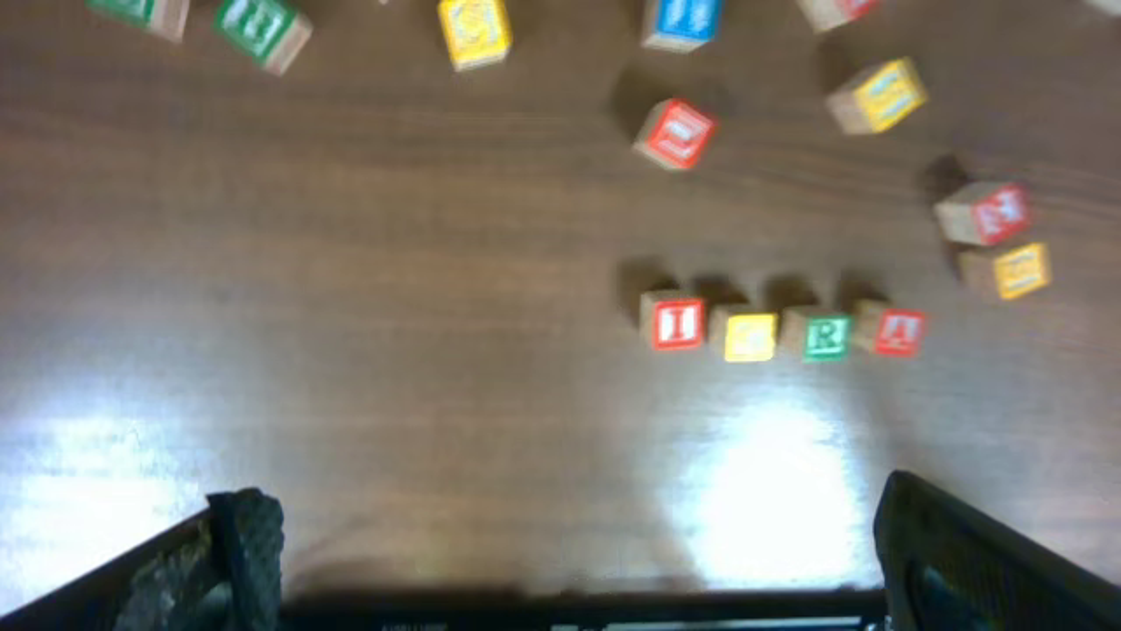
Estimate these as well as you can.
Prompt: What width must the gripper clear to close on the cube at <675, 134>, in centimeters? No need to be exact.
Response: 4 cm

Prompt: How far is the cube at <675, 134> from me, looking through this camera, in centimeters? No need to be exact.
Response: 32 cm

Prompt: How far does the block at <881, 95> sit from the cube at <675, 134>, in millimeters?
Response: 126 mm

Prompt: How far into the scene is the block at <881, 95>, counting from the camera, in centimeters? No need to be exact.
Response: 33 cm

